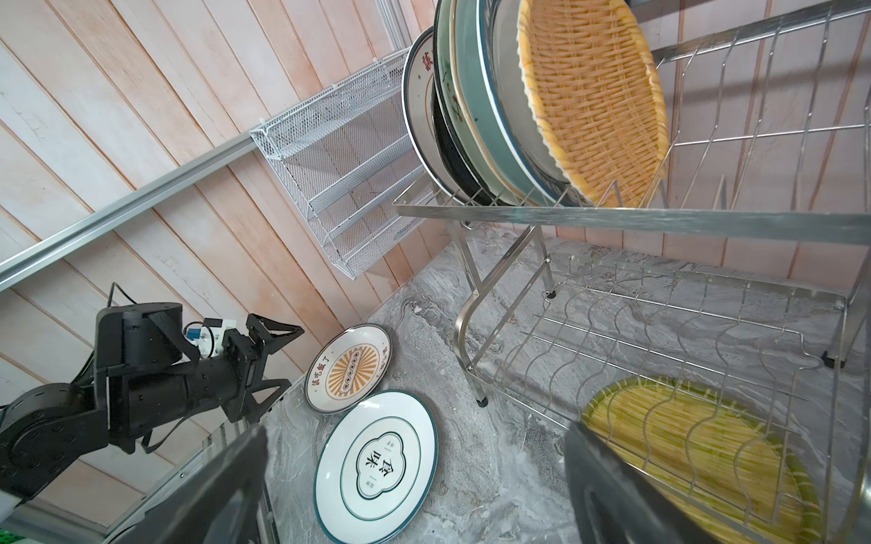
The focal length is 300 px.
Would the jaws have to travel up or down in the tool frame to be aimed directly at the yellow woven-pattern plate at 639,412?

down

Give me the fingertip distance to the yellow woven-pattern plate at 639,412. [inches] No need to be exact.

about 15 in

